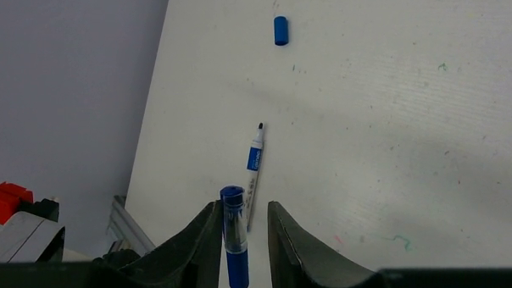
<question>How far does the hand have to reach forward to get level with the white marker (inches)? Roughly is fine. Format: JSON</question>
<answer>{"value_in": 7}</answer>
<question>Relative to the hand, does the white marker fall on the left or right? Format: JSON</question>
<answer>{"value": "right"}</answer>
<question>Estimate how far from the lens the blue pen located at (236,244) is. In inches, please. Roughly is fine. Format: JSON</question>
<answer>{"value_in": 6}</answer>
